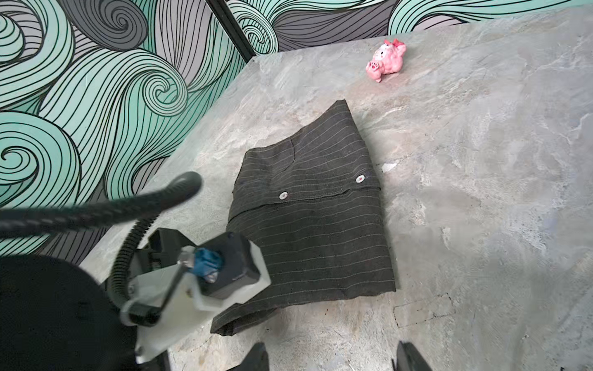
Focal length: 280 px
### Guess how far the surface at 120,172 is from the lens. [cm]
71.0 cm

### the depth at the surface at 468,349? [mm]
212 mm

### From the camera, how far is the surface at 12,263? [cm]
10.8 cm

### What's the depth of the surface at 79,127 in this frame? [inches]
25.5 in

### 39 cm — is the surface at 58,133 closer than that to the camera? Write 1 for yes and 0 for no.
0

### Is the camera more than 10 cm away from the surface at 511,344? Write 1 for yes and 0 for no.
1

